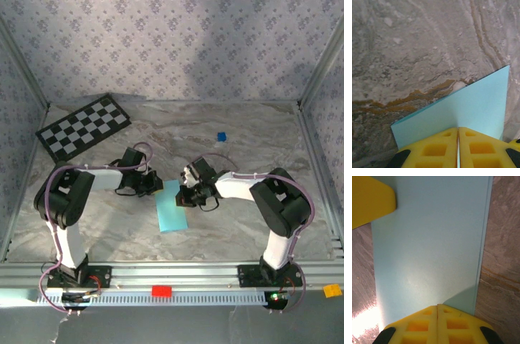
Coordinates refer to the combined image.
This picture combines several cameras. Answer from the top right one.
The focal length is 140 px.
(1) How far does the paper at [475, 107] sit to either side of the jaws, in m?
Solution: right: 0.013 metres
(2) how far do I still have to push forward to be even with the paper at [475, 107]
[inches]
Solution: 0.6 inches
